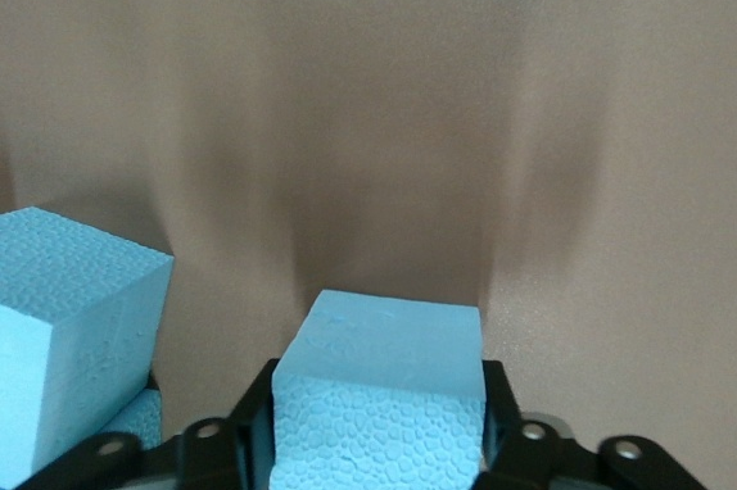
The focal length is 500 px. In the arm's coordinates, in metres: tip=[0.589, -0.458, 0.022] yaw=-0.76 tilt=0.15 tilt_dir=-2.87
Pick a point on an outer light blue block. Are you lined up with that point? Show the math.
Outer light blue block: at (141, 417)
Going straight down, the gripper lands at: (383, 402)
Error right in the picture ≈ -0.101 m
Error up in the picture ≈ -0.023 m
Picture right, in the arm's axes = (cos(yaw), sin(yaw)) = (cos(-0.76), sin(-0.76)) = (0.725, -0.689)
Picture up, in the arm's axes = (-sin(yaw), cos(yaw)) = (0.689, 0.725)
Move = error right × picture right + error up × picture up = -0.101 × (0.725, -0.689) + (-0.023) × (0.689, 0.725) = (-0.089, 0.053) m
Goal = tip + move = (0.589, -0.458) + (-0.089, 0.053) = (0.500, -0.405) m
Length of the move = √((-0.089)² + 0.053²) = 0.104 m
Lined up (within 0.02 m)? 0.104 ≥ 0.02, so no
